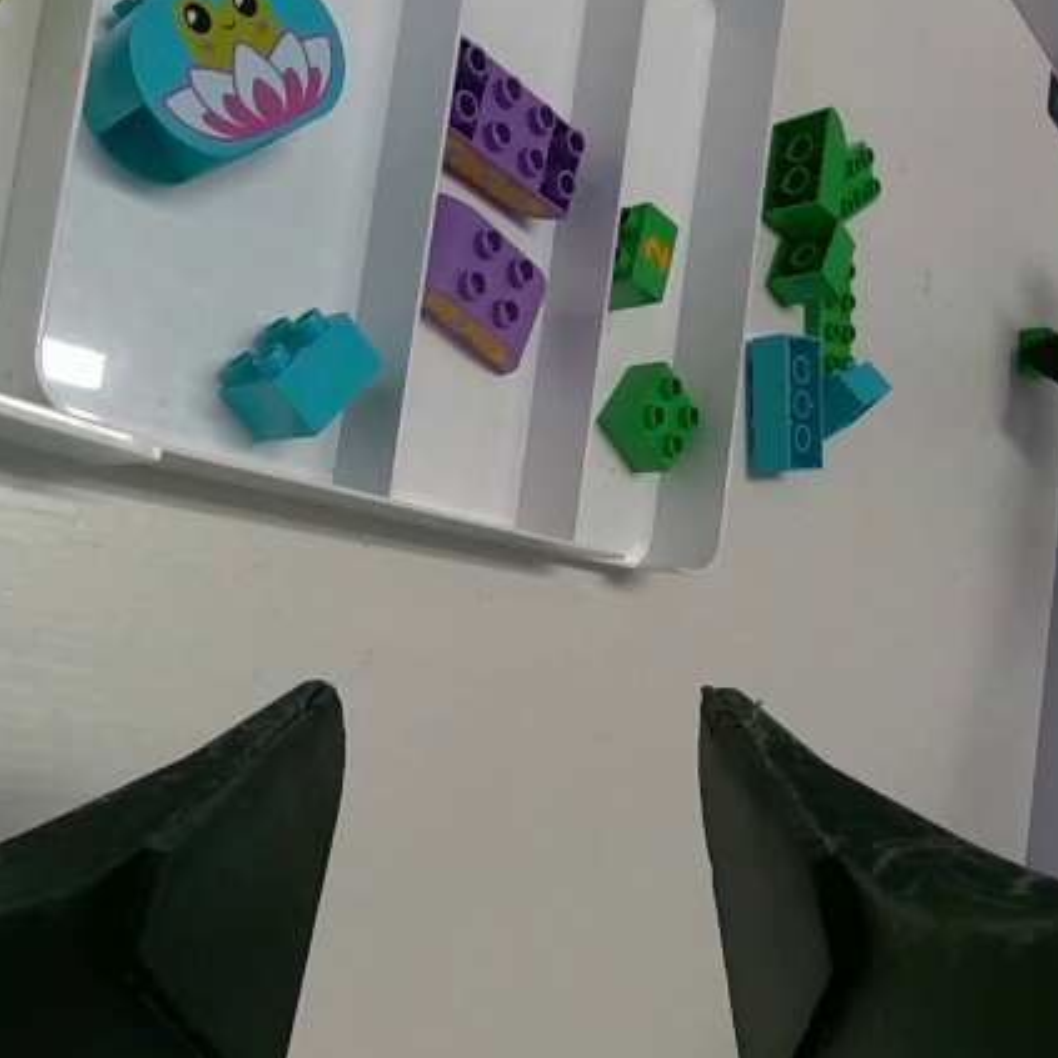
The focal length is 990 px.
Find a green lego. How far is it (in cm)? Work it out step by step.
Location: (649, 418)
Edge pixels: (623, 377), (677, 458)
Size in the image = √((677 - 623)² + (458 - 377)²) = 97 px
Actual size ≈ 4.0 cm
Depth = focal length × actual size / size in the image = 990 × 4.0 / 97 = 40.8 cm
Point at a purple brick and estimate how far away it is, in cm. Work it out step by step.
Location: (486, 286)
Edge pixels: (441, 325), (512, 244)
Size in the image = √((512 - 441)² + (325 - 244)²) = 108 px
Actual size ≈ 3.6 cm
Depth = focal length × actual size / size in the image = 990 × 3.6 / 108 = 33.0 cm
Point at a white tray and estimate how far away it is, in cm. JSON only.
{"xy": [126, 288], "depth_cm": 26.0}
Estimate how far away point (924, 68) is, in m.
0.581
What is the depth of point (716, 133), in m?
0.427
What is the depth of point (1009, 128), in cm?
67.6
